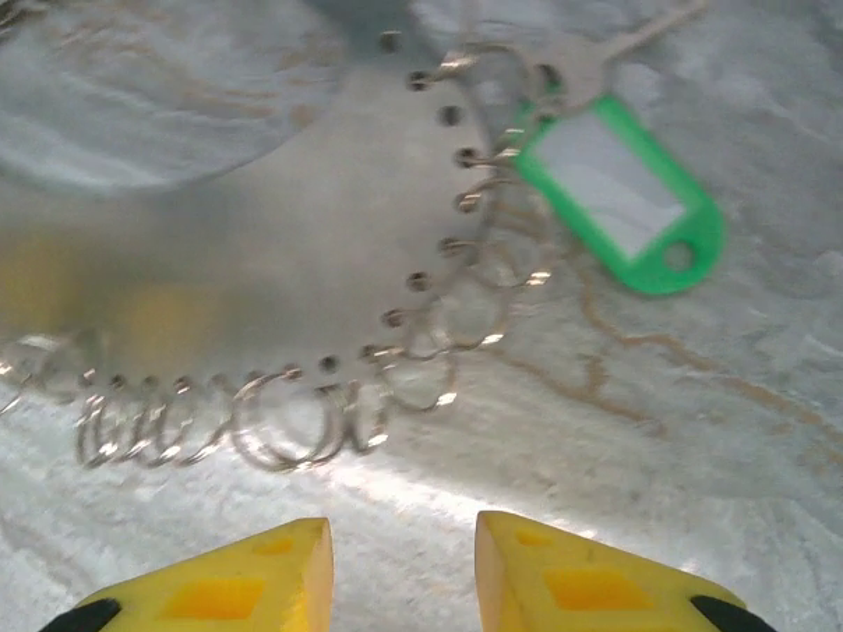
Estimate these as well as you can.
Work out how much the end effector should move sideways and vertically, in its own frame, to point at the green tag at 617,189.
Right: 43 mm, then up: 52 mm
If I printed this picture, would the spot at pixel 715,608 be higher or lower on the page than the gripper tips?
Lower
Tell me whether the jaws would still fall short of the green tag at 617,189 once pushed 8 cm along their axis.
No
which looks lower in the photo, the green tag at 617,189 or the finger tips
The finger tips
